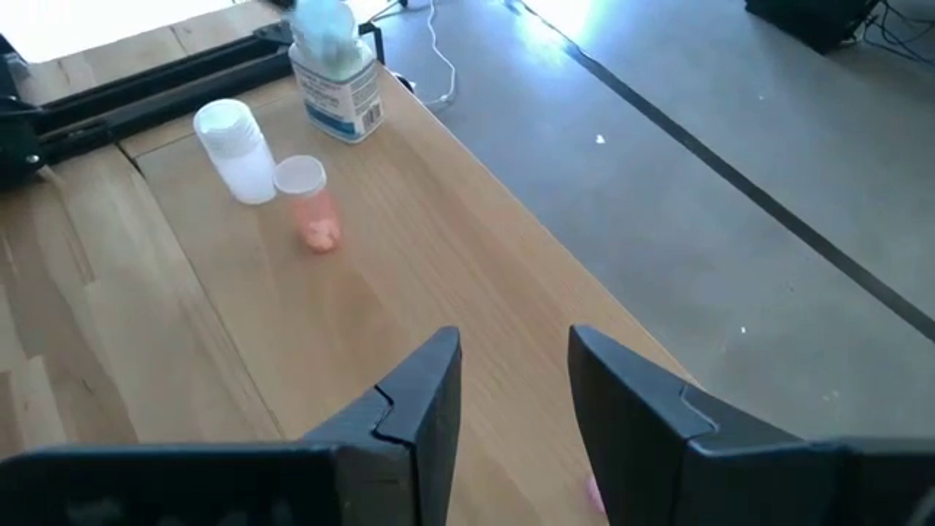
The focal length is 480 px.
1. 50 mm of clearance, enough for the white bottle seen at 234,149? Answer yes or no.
Yes
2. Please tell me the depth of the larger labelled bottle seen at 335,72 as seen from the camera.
296 mm
